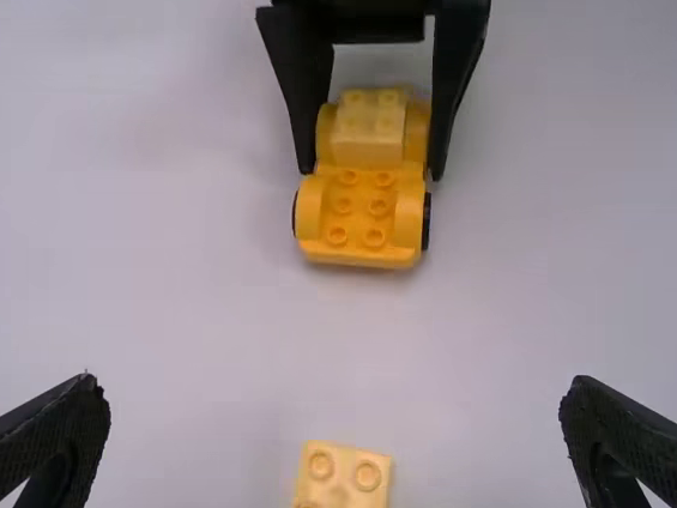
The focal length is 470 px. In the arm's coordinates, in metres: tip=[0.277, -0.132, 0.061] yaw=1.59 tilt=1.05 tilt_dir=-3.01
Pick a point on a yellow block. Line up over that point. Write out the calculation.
Yellow block: at (343, 479)
Spot straight below the gripper: (377, 460)
Offset right in the picture ≈ -0.012 m
Offset up in the picture ≈ -0.006 m
Picture right, in the arm's axes = (cos(yaw), sin(yaw)) = (cos(1.59), sin(1.59)) = (-0.019, 1.000)
Picture up, in the arm's axes = (-sin(yaw), cos(yaw)) = (-1.000, -0.019)
Move = offset right × picture right + offset up × picture up = -0.012 × (-0.019, 1.000) + (-0.006) × (-1.000, -0.019) = (0.006, -0.012) m
New position = tip + move = (0.277, -0.132) + (0.006, -0.012) = (0.283, -0.144) m
Distance to move = √(0.006² + (-0.012)²) = 0.013 m
Lined up before the move (within 0.02 m)? 0.013 < 0.02, so yes
